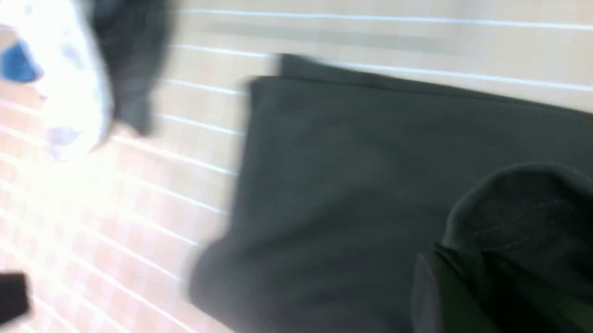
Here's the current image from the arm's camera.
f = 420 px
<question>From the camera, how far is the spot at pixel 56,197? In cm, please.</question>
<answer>56.9 cm</answer>
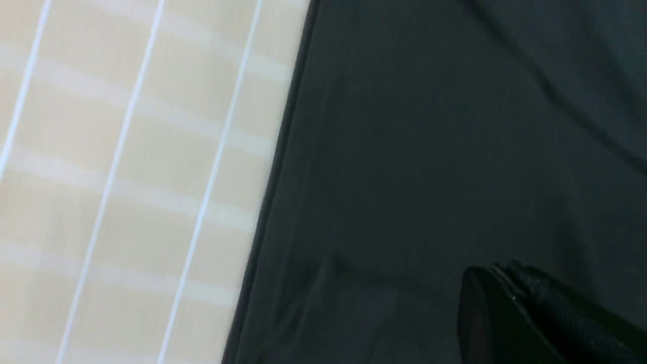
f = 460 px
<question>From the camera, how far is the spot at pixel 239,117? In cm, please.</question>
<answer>24.9 cm</answer>
